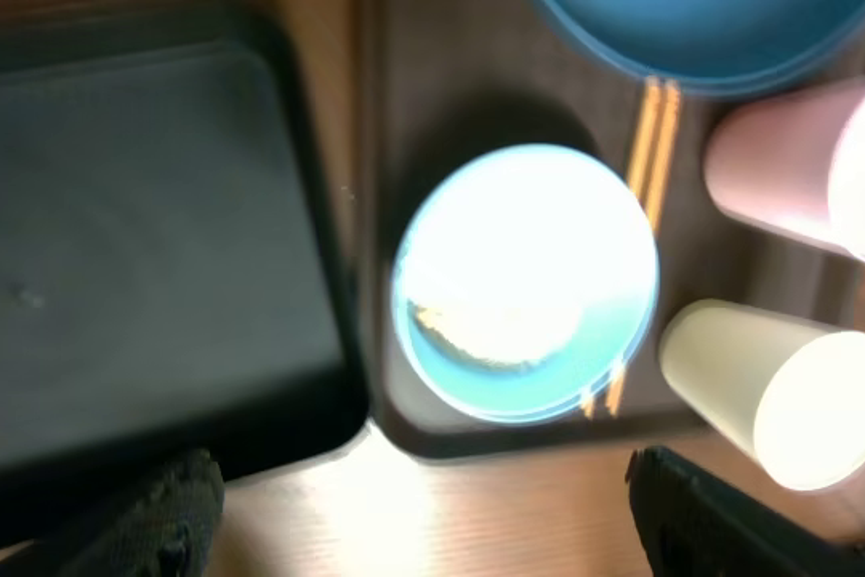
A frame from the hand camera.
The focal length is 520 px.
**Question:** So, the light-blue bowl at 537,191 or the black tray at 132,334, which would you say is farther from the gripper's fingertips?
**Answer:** the black tray

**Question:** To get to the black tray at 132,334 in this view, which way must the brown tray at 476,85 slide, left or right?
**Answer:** left

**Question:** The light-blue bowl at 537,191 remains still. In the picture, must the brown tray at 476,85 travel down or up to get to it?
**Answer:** down

